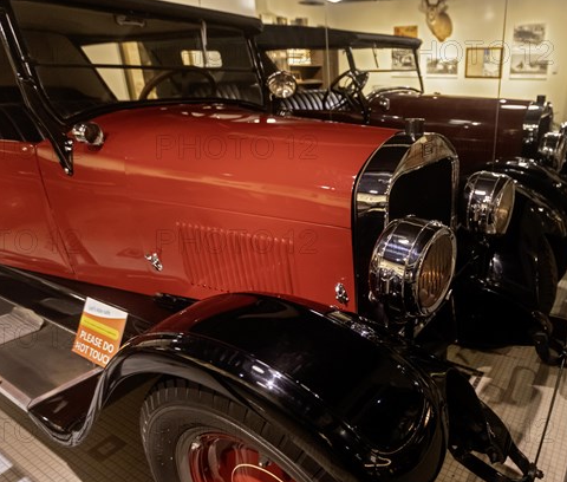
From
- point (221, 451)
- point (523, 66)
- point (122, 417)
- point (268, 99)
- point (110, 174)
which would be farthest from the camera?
point (523, 66)

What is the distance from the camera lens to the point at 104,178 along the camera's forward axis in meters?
1.83

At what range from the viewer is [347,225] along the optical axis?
1.40 m

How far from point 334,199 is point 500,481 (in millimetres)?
886

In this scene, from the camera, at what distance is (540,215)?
7.44 feet

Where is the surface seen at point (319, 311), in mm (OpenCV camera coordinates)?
(101, 198, 1298)

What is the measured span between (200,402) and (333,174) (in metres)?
0.76

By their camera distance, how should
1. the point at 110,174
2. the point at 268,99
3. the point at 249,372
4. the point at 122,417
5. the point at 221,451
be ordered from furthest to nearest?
the point at 268,99
the point at 122,417
the point at 110,174
the point at 221,451
the point at 249,372

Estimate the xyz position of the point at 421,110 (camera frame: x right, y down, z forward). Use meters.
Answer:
(1.19, -1.13, 4.05)

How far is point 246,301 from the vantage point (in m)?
1.34

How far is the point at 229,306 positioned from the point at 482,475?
2.67 ft

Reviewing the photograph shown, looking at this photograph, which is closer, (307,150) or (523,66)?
(307,150)

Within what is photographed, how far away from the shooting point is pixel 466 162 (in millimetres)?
3673

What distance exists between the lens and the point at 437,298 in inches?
56.8

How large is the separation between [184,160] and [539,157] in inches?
110

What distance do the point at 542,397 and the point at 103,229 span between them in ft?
7.20

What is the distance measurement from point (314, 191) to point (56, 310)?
5.08 feet

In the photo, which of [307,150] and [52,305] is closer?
[307,150]

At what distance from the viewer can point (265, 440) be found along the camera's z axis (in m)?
1.10

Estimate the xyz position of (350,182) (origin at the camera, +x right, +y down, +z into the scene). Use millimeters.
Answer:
(199, -175, 1391)

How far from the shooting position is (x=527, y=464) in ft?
4.33

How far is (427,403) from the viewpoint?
112 cm

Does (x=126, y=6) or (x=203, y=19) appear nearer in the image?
(x=126, y=6)
